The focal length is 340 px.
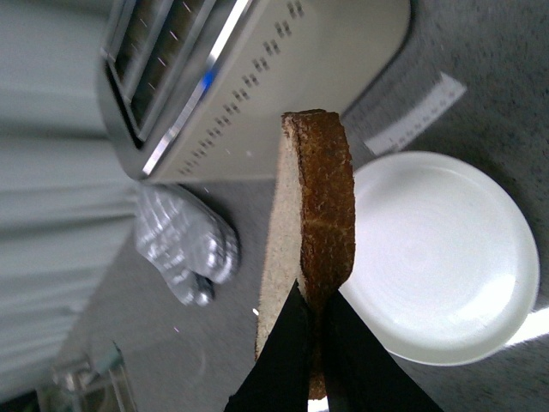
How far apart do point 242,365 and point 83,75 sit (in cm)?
44.0

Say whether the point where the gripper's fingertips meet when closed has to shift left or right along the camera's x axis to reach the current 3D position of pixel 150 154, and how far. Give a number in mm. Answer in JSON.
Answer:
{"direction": "left", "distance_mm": 109}

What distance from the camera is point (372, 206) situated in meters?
0.335

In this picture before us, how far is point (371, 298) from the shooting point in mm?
344

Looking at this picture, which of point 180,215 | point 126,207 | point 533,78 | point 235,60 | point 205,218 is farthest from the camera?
point 126,207

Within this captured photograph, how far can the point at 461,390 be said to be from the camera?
292 mm

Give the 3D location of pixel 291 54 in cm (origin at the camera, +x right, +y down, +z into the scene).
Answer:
(1.1, -10.7, 23.3)

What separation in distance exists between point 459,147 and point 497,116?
0.111ft

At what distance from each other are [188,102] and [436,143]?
207 mm

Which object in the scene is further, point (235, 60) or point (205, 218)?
point (205, 218)

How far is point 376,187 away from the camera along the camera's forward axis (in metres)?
0.327

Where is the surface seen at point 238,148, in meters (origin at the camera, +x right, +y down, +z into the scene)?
(-0.032, -0.056, 0.306)

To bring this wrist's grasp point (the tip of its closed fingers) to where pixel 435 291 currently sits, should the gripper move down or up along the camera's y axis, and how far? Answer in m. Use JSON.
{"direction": "down", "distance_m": 0.049}

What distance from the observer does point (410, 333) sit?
31.6 centimetres

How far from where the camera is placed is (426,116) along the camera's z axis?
29.6cm

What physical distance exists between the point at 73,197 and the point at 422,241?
54.1cm

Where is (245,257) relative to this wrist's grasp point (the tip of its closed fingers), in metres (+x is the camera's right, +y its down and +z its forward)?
(-0.049, 0.044, 0.384)

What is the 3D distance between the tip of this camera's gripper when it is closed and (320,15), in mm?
190

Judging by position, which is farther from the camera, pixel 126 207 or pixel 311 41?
pixel 126 207

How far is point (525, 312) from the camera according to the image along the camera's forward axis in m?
0.243

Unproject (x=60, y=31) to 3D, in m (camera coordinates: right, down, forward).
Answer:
(-0.221, -0.185, 0.349)

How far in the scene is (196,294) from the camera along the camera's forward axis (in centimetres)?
53.1

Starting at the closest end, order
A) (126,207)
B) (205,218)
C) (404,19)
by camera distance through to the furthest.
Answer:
(404,19), (205,218), (126,207)

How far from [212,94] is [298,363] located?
203 mm

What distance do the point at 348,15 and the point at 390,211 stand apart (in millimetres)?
173

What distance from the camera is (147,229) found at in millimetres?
615

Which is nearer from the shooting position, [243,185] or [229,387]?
[243,185]
